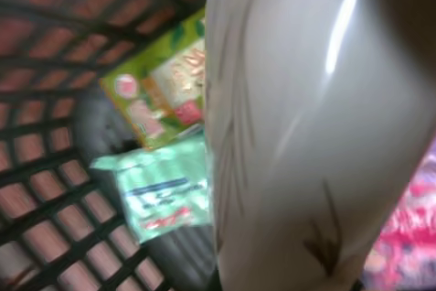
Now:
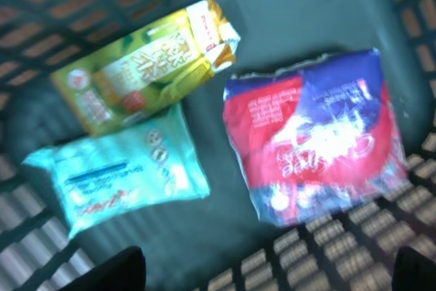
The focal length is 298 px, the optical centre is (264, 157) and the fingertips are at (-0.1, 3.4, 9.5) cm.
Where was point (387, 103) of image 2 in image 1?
out of view
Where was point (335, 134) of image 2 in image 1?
out of view
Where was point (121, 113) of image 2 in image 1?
[176, 125]
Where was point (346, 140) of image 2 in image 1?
out of view
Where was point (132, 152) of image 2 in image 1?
[191, 168]
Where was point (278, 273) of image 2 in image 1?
out of view
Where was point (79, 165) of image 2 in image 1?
[139, 177]
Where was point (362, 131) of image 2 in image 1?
out of view
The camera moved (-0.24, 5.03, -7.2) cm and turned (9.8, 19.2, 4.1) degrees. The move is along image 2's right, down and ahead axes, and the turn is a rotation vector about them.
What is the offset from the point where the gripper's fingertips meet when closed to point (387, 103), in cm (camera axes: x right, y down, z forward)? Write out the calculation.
Match in image 1: out of view, so can't triangulate
Depth by eye ≈ 24.0 cm
Right of the camera = (x − centre x) × depth ÷ focal length = (387 − 264) × 24.0 ÷ 298 = 9.9 cm
Down from the camera = (y − centre y) × depth ÷ focal length = (103 − 157) × 24.0 ÷ 298 = -4.3 cm
Offset = (right, down, depth) − fingertips = (9.9, -4.3, 24.0) − (-0.1, 3.4, 9.5) = (10.0, -7.7, 14.5) cm
Would the fingertips close on that exact spot? no
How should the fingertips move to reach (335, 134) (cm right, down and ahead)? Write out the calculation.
Match in image 1: out of view, so can't triangulate
Depth by eye ≈ 23.2 cm
Right of the camera = (x − centre x) × depth ÷ focal length = (335 − 264) × 23.2 ÷ 298 = 5.5 cm
Down from the camera = (y − centre y) × depth ÷ focal length = (134 − 157) × 23.2 ÷ 298 = -1.8 cm
Offset = (right, down, depth) − fingertips = (5.5, -1.8, 23.2) − (-0.1, 3.4, 9.5) = (5.6, -5.2, 13.7) cm
Would the fingertips close on that exact spot? no
